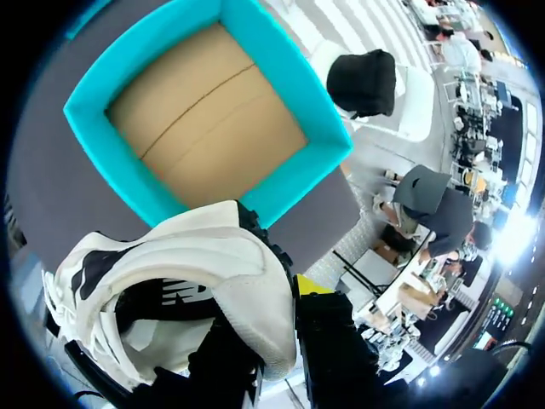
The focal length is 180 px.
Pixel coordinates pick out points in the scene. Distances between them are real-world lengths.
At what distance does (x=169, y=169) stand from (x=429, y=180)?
141.0cm

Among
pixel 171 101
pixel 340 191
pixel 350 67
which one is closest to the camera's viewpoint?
pixel 171 101

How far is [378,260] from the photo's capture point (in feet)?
6.056

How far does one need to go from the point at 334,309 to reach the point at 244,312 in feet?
0.130

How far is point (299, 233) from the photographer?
47.3cm

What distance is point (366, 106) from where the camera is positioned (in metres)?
0.610

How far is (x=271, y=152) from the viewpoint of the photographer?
35.2cm

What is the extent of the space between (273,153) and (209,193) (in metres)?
0.152

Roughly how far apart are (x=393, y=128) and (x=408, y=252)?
1.416 meters

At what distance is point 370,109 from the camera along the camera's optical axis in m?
0.600

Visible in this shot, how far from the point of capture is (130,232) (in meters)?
0.288

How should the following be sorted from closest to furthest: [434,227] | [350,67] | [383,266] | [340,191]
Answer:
[340,191]
[350,67]
[434,227]
[383,266]

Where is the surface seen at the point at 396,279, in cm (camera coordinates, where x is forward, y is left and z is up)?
(110.8, -86.0, -53.3)

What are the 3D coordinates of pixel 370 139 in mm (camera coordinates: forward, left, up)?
(1435, -801, 651)

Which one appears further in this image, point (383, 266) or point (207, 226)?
point (383, 266)

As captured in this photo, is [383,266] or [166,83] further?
[383,266]

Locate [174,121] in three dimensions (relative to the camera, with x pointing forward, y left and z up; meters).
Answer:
(0.254, 0.199, 0.161)

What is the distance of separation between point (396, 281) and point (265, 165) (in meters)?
1.348

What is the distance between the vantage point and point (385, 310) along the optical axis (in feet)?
4.371

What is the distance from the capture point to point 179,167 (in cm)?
29.1

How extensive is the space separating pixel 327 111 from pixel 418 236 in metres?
3.007

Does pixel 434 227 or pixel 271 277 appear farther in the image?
pixel 434 227

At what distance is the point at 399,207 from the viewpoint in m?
1.166
